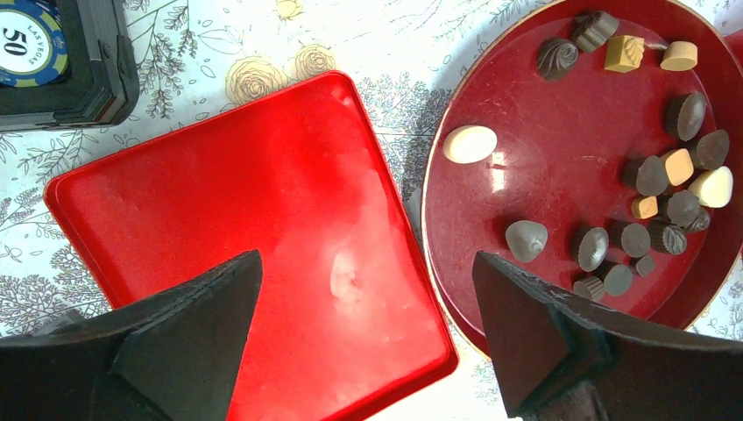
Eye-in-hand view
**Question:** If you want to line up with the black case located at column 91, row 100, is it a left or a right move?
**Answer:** left

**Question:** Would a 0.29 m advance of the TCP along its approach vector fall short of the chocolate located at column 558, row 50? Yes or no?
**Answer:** no

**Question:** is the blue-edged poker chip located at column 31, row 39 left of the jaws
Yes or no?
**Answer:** yes

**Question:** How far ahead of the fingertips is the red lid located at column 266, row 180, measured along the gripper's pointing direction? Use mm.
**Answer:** 100 mm

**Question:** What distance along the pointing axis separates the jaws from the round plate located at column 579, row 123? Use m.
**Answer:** 0.164 m

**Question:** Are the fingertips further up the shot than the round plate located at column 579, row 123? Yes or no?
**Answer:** no

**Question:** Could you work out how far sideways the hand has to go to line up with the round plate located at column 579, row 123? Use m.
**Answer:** right by 0.165 m

